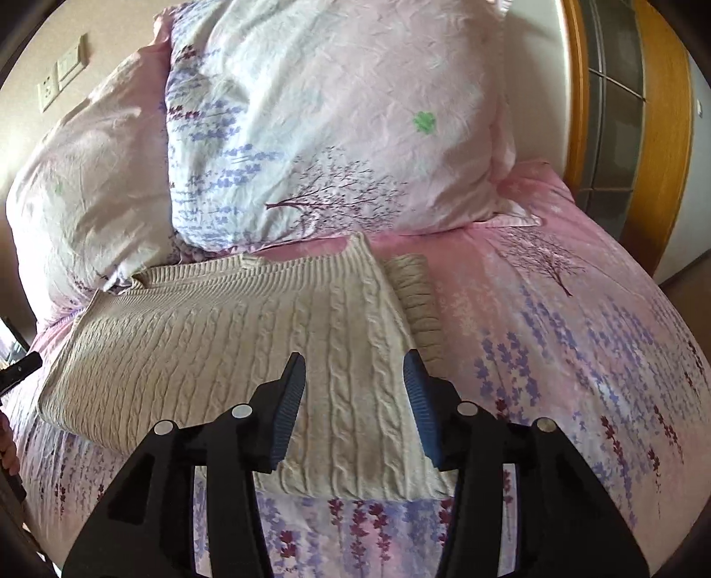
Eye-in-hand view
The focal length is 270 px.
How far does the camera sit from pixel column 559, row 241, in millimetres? 266 millimetres
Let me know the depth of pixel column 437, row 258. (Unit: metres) 0.271 metres
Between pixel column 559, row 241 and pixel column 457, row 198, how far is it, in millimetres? 149 millimetres
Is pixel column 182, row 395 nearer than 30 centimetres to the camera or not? Yes
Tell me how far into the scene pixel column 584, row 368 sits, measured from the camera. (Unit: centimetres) 15.0 centimetres
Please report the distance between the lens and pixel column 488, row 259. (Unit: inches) 10.2 inches
